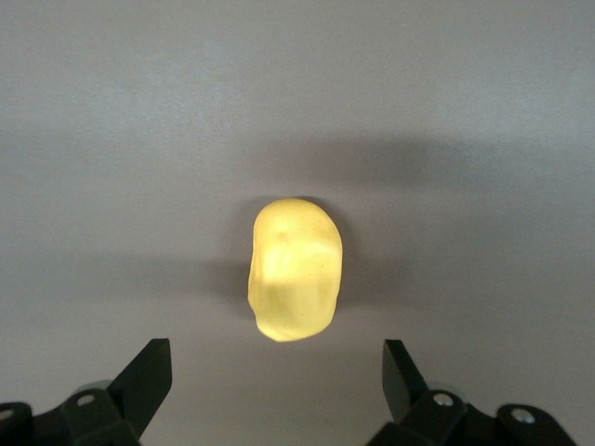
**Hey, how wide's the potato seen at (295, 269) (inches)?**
Probably around 2.2 inches.

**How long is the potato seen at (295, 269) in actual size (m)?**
I'd guess 0.088 meters.

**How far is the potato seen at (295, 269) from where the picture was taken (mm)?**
That's 207 millimeters.

